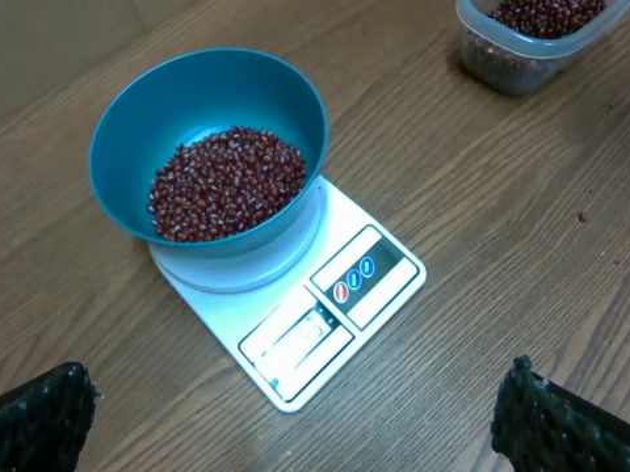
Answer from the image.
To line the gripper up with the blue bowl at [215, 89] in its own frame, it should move 0.07 m left and 0.03 m up.
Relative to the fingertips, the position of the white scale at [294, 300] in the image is higher.
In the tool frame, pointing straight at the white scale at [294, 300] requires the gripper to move down.
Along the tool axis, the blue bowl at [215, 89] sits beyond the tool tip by 0.30 m.
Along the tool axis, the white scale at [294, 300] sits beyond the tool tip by 0.20 m.
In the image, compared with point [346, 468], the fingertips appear higher.
